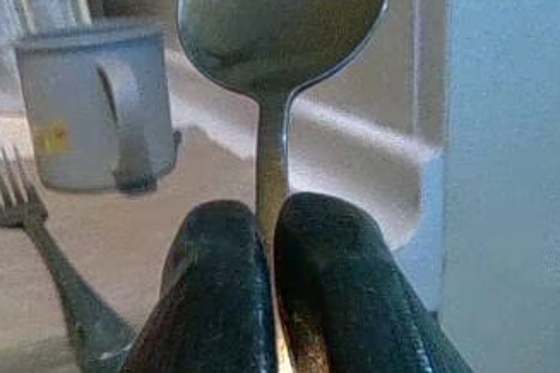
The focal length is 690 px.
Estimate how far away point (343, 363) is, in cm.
6.4
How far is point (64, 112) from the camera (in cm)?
33.9
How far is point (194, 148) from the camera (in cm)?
40.9
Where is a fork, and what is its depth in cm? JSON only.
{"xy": [100, 337], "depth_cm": 23.3}
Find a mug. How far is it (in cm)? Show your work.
Position in the image: (96, 76)
Edges: (28, 116), (168, 99)
Size in pixels = √((168 − 28)² + (116 − 99)²) = 141 px
Actual size ≈ 7.2 cm
Distance from the camera = focal length × actual size / size in pixels = 690 × 7.2 / 141 = 35.2 cm
